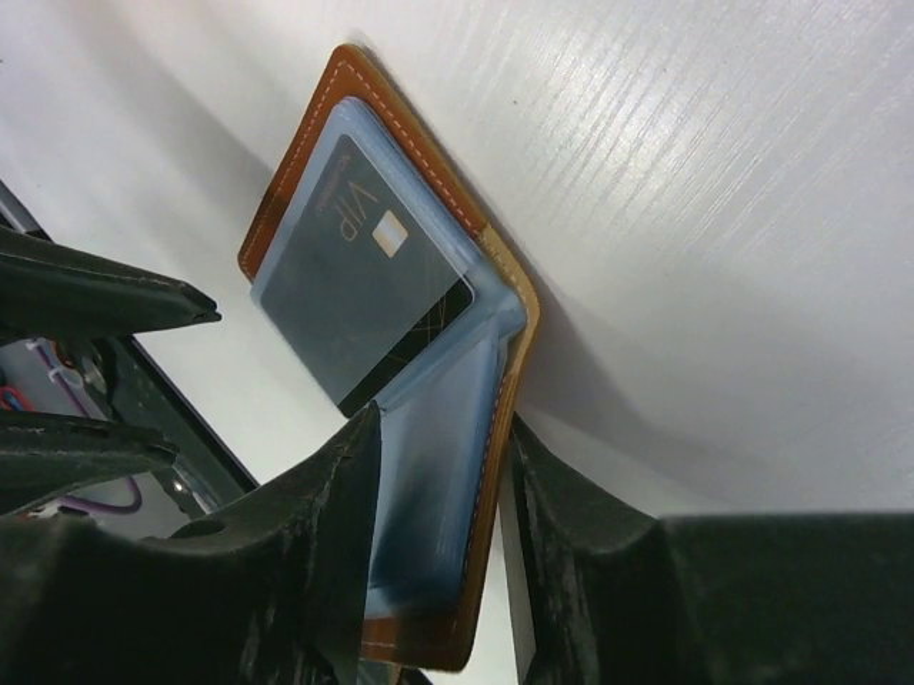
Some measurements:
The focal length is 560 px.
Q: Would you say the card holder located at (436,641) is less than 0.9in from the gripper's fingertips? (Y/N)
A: N
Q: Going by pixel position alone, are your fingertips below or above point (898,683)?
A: above
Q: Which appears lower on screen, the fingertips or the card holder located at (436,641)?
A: the card holder located at (436,641)
